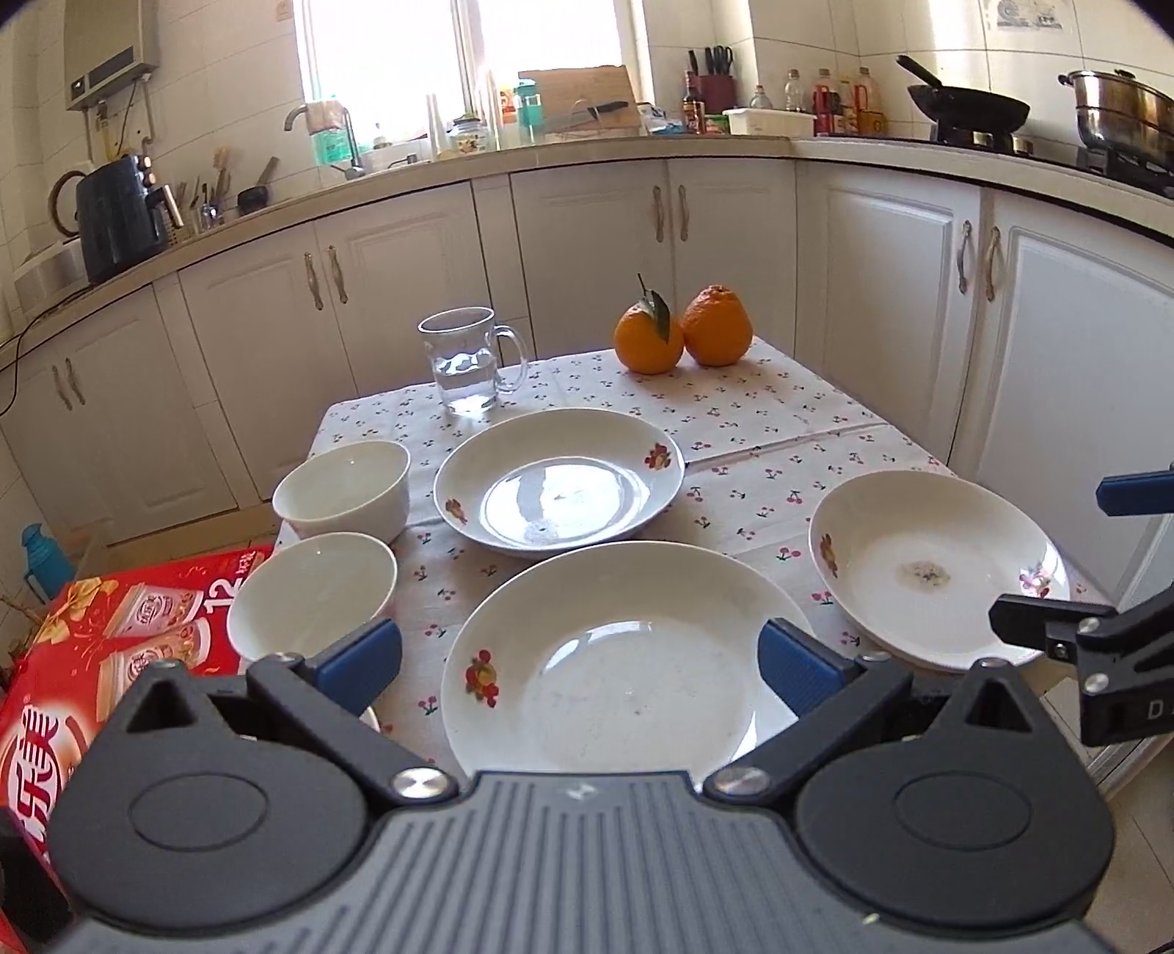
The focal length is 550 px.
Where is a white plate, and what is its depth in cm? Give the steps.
Location: (564, 478)
Edge pixels: (437, 508), (679, 451)
Span in the image = √((679 − 437)² + (508 − 451)²) = 249 px
True span ≈ 17.9 cm
Depth = focal length × true span / span in the image = 550 × 17.9 / 249 = 39.5 cm
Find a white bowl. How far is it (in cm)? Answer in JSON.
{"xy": [352, 488], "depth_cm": 40.8}
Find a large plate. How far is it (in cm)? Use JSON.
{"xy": [613, 657], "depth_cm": 28.3}
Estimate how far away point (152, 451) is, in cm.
114.9
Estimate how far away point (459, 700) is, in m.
0.238
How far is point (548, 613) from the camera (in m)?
0.296
